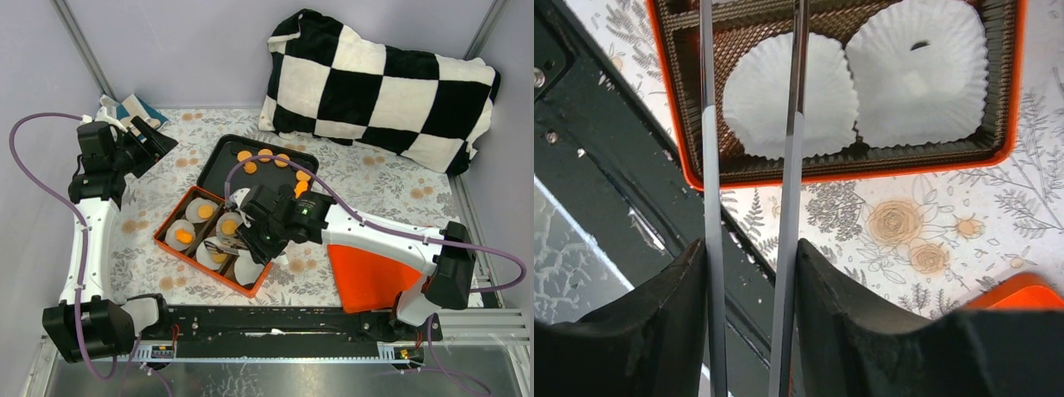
Is the black base rail near [599, 158] positioned less than 300 mm from the arm's fingertips?
A) Yes
B) No
A)

